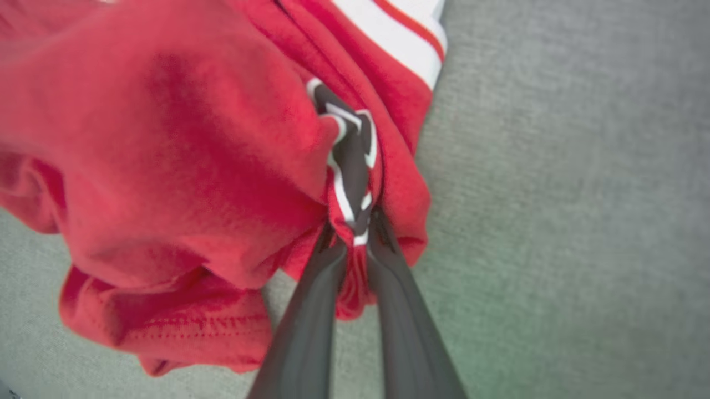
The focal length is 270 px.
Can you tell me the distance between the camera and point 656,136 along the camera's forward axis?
9.0 centimetres

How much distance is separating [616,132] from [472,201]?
5.6cm

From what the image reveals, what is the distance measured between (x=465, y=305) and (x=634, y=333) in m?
0.06

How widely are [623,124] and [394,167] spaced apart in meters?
0.08

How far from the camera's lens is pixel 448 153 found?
0.10 m

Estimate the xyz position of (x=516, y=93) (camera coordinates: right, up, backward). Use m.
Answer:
(0.059, 0.038, -0.097)

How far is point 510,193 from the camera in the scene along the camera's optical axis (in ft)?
0.32

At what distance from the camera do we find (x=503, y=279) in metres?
0.10

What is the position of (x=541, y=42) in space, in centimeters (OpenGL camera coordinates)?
(6.9, 5.7, -9.7)

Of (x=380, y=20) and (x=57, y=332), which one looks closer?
(x=380, y=20)

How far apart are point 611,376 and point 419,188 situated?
0.318 ft

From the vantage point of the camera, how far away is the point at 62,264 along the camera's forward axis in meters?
0.13

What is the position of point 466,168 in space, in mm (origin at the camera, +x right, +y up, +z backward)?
(41, 10, -99)

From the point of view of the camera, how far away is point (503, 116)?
0.319 feet

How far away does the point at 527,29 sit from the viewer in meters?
0.10

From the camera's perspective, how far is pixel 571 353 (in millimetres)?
93

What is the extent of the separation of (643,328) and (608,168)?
0.06 m

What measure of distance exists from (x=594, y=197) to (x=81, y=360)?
0.796ft

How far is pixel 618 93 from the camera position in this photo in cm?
9.2

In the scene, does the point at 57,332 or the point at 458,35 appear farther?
the point at 57,332
